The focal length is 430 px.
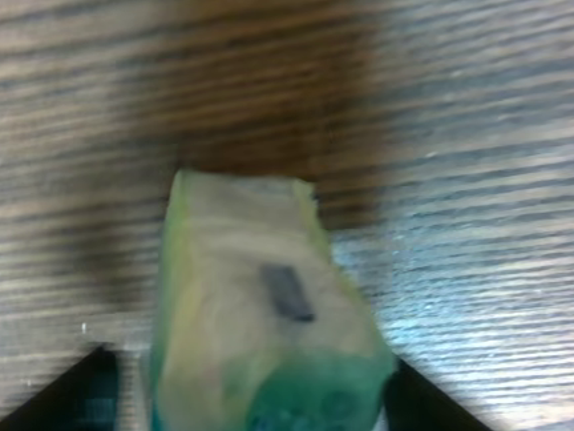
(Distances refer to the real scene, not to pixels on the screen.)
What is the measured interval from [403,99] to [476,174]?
2.2 cm

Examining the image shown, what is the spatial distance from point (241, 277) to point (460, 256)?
5.6 cm

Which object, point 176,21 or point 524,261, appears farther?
point 524,261

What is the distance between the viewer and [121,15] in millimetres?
72

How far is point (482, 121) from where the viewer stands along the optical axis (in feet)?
0.27

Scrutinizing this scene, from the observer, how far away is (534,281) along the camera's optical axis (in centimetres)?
10.0

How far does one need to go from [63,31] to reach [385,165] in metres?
0.07

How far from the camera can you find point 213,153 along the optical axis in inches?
3.32

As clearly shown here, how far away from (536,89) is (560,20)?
1.1 cm

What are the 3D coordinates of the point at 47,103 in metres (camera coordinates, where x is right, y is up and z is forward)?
(-0.046, 0.022, 0.078)

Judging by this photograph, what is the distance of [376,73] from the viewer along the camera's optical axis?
0.256 ft

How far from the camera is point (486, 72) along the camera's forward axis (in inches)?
3.09

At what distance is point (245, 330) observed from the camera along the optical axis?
0.05 metres

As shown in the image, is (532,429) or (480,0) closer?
(480,0)

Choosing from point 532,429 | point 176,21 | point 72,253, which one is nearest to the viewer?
point 176,21

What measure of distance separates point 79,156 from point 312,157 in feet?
0.15

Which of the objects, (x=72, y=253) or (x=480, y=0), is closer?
(x=480, y=0)

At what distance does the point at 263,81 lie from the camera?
0.257ft

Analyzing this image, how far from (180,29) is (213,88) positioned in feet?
0.04

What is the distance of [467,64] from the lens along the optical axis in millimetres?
78

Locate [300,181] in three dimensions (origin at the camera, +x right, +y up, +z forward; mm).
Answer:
(3, 7, 88)

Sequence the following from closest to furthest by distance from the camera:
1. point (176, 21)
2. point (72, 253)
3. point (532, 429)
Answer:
point (176, 21)
point (72, 253)
point (532, 429)

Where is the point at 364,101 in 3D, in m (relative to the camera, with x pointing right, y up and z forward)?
(0.014, 0.021, 0.080)
